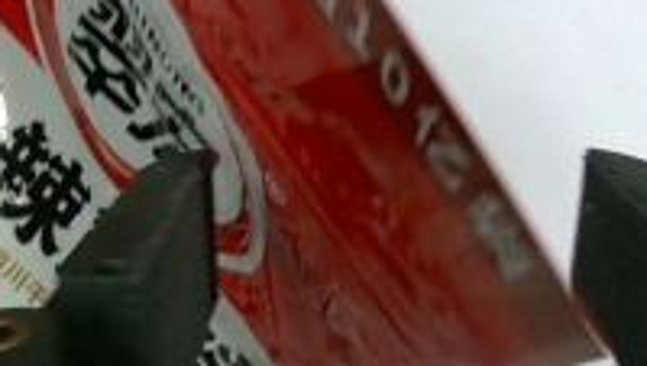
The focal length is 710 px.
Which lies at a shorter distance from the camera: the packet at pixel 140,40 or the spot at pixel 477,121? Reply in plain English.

The packet at pixel 140,40 is closest.

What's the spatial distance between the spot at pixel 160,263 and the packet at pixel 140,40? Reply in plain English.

Approximately 8.0 cm.

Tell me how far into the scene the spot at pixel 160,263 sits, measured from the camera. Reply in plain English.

About 7.6 cm.

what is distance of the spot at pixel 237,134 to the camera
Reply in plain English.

Roughly 13.9 cm.

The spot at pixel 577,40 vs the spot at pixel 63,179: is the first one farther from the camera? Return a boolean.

True

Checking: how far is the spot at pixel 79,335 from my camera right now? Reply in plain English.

Depth: 7.0 cm.

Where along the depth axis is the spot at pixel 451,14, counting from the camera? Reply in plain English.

Maybe 32.9 cm.

